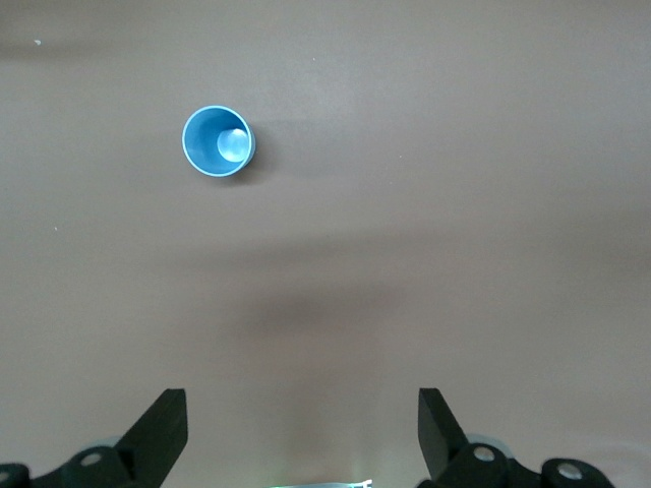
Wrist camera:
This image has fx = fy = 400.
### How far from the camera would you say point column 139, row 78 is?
Estimated at 20.9 inches.

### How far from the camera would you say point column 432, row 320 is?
Estimated at 25.0 inches.

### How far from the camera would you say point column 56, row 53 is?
Estimated at 20.4 inches.

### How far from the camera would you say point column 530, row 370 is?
Estimated at 26.2 inches.

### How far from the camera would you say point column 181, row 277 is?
Estimated at 23.6 inches.

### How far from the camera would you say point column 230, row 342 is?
Estimated at 24.8 inches.

